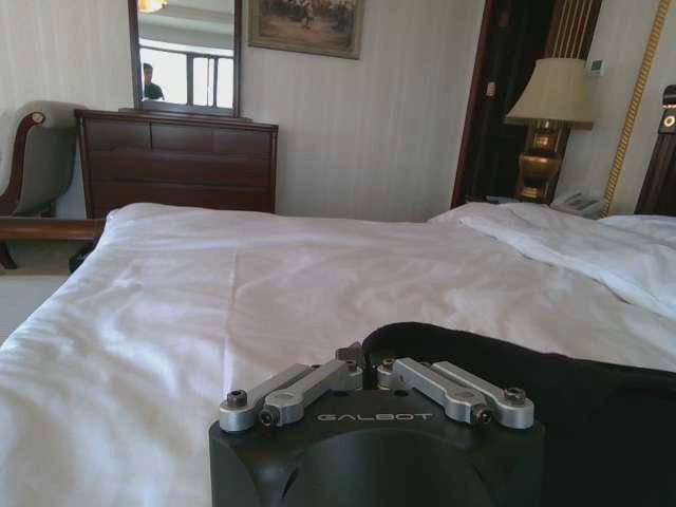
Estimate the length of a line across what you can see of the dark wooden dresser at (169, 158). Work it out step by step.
Actual span ~ 113.0 cm
Edge pixels: (82, 161), (276, 155)
Span in the image = sqrt((276 - 82)**2 + (161 - 155)**2) = 194 px
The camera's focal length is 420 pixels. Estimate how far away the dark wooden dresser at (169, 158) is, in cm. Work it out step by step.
Depth = focal length * actual span / span in the image = 420 * 113.0 / 194 = 244.6 cm
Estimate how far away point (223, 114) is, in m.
2.900
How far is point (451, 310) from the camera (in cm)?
70.8
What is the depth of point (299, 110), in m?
3.062
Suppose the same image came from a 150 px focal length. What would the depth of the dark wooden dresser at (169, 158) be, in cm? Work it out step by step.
Depth = focal length * actual span / span in the image = 150 * 113.0 / 194 = 87.4 cm
